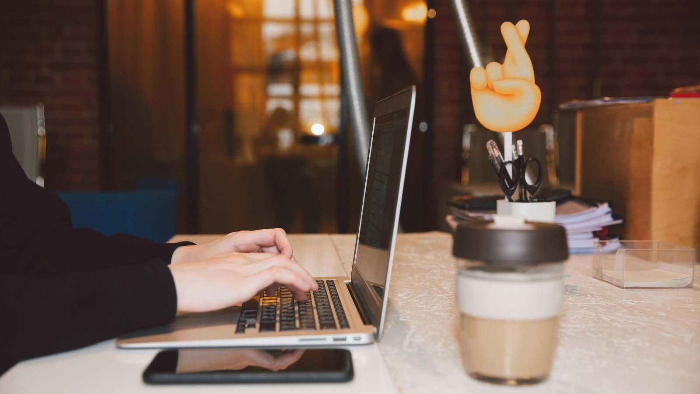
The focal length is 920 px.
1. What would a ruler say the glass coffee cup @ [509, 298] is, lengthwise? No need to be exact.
Approx. 0.13 meters
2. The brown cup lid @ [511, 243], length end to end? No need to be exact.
Approx. 0.08 meters
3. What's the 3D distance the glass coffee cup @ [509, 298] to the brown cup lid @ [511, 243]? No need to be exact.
Approx. 0.04 meters
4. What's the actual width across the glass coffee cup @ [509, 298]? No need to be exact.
Approx. 0.08 meters
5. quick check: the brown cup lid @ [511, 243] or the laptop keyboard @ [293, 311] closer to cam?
The brown cup lid
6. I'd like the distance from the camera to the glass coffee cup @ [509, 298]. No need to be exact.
Approx. 0.70 meters
